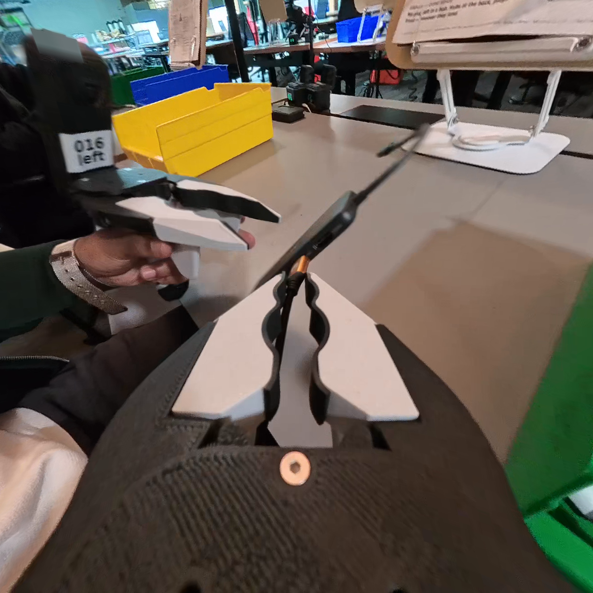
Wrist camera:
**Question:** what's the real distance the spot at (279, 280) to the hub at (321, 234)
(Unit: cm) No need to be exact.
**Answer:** It comes to 4 cm.

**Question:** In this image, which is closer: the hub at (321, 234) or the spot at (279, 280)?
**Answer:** Should be the spot at (279, 280).

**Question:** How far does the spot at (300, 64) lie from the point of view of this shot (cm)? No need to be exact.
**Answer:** Close to 216 cm.

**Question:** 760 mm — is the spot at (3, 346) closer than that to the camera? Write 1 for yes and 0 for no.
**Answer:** 0

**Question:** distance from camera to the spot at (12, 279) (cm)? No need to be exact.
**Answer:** About 21 cm from the camera.

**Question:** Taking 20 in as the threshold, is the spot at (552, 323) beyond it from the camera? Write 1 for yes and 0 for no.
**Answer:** 0

